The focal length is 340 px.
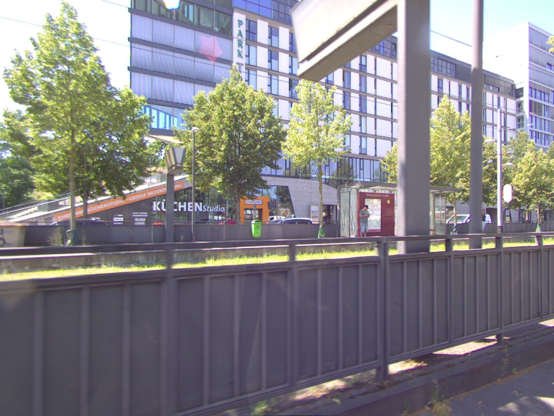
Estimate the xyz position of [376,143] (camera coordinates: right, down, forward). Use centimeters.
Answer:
(1503, -932, 5074)

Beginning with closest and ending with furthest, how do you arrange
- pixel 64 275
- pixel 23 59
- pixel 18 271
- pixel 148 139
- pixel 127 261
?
pixel 23 59 < pixel 64 275 < pixel 18 271 < pixel 127 261 < pixel 148 139

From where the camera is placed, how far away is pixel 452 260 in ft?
8.83

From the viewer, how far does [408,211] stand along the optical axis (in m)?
19.7

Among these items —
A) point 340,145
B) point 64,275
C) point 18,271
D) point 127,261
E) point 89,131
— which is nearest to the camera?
point 64,275

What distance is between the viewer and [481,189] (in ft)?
123

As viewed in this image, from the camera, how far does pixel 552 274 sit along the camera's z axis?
11.5ft

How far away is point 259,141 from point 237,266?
17.5 metres

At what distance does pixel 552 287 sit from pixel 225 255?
30.7 ft

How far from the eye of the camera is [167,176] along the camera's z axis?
1591 inches

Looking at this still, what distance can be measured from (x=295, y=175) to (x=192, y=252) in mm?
34150

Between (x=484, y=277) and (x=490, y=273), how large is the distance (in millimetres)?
90

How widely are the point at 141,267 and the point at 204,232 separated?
5.27 m

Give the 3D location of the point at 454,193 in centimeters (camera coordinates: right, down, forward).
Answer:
(156, -12, 289)

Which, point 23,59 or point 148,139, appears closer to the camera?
point 23,59

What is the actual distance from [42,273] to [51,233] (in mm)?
4487

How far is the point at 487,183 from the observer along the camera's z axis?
127 ft

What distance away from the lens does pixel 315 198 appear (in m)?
45.5

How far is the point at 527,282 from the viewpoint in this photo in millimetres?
3221

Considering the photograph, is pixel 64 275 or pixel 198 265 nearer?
pixel 64 275

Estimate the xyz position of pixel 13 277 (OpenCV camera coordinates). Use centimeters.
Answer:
(-559, 143, 763)

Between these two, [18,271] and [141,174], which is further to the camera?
[141,174]

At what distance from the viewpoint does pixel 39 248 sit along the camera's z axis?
11243 mm
